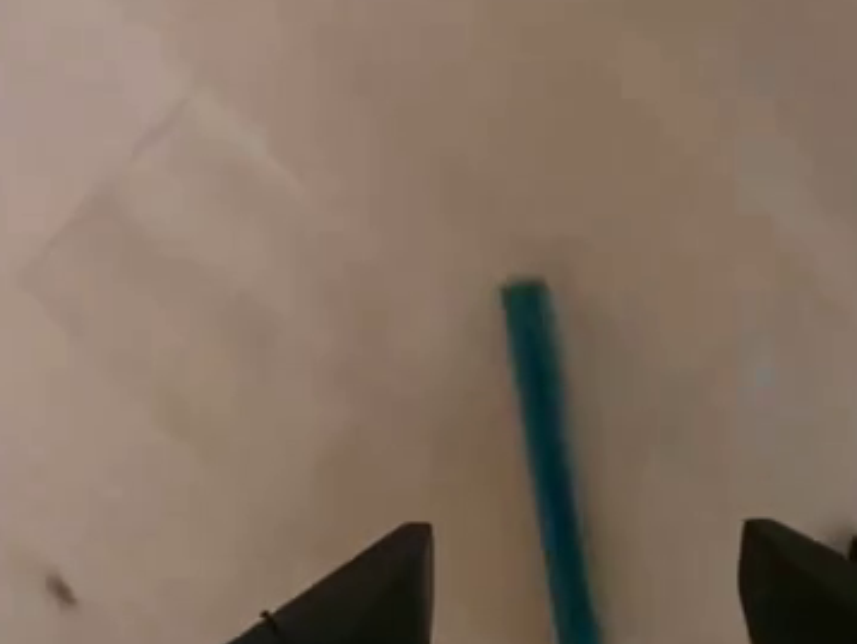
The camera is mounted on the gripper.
1. Please estimate how far the green pencil at 538,416 lies ahead of the gripper tips along its pointing axis. No need to be exact.
Approx. 1 in.
2. Should the gripper go up or down in the onboard camera view so it's aimed squarely at the green pencil at 538,416?
Up.
